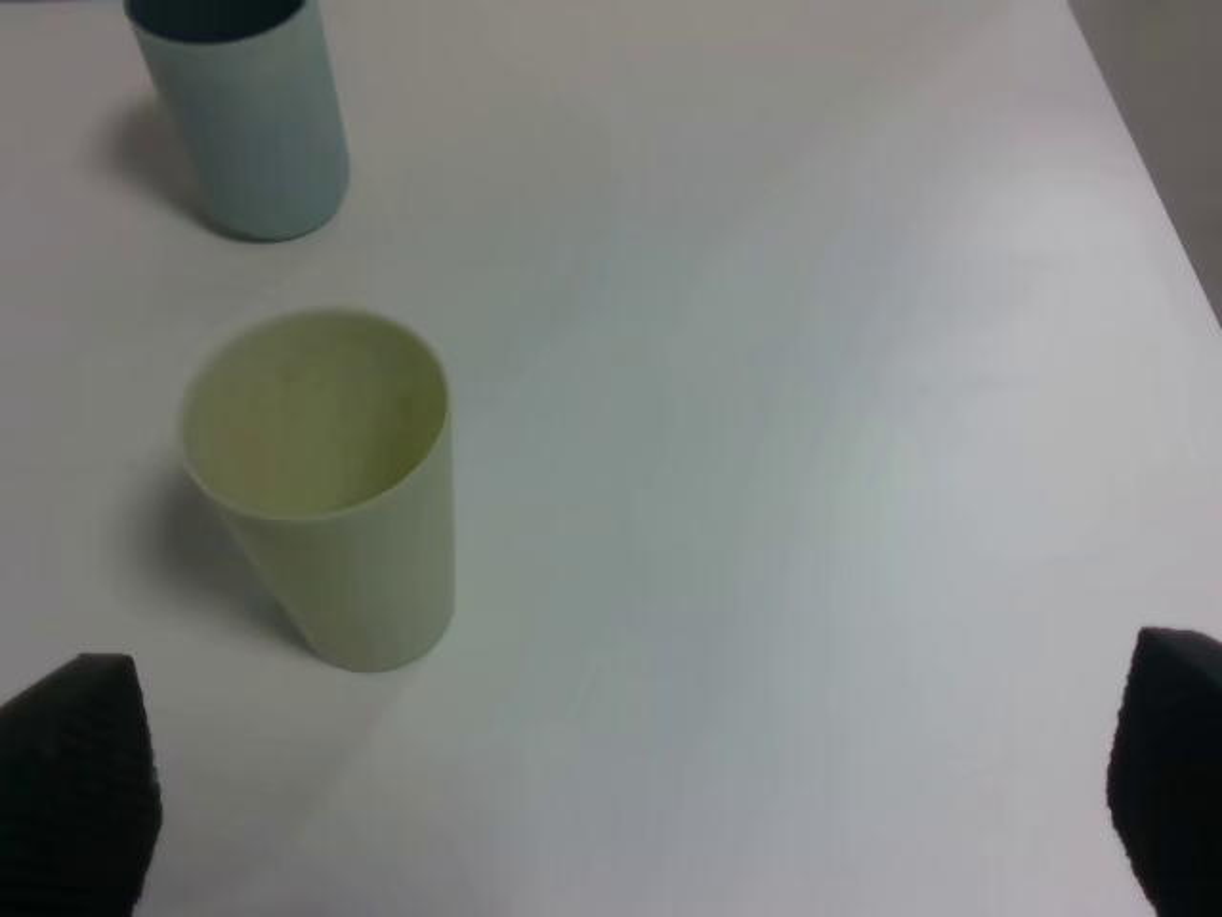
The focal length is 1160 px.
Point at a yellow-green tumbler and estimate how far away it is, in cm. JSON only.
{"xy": [337, 488], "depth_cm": 38.8}
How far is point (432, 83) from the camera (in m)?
0.586
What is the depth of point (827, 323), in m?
0.506
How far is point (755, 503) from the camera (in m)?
0.450
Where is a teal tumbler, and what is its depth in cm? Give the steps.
Position in the image: (245, 113)
Endpoints: (176, 127), (335, 93)
Span in the image = √((335 − 176)² + (127 − 93)²) = 163 px
Actual span ≈ 6.3 cm
Distance = focal length × actual span ÷ span in the image = 1160 × 6.3 ÷ 163 = 44.8 cm
